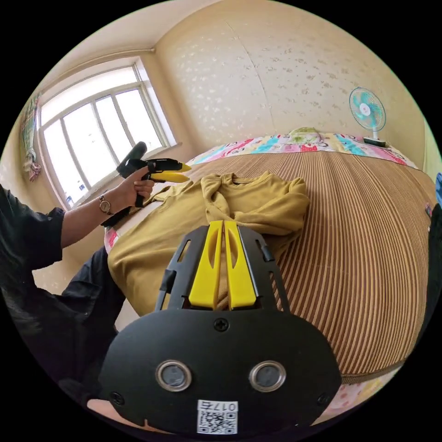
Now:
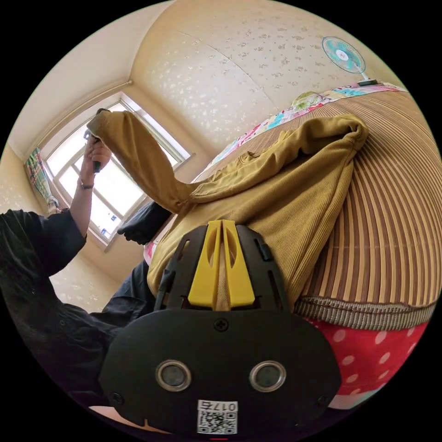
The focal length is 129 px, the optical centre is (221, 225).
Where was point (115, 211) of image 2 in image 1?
[85, 180]
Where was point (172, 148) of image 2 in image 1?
[161, 130]
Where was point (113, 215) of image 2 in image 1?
[82, 184]
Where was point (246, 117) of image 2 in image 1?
[243, 127]
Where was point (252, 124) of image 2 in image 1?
[246, 136]
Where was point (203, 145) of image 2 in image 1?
[192, 138]
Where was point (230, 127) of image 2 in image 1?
[225, 131]
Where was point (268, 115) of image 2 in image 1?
[263, 133]
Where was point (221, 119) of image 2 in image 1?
[219, 120]
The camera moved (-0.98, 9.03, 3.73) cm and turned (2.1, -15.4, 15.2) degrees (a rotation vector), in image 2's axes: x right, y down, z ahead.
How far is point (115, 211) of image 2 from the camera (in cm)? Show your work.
Match in image 1: (85, 180)
Lens distortion: too large to triangulate
Estimated depth: about 136.2 cm
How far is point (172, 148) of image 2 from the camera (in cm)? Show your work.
Match in image 1: (161, 130)
Lens distortion: too large to triangulate
Estimated depth: about 182.1 cm
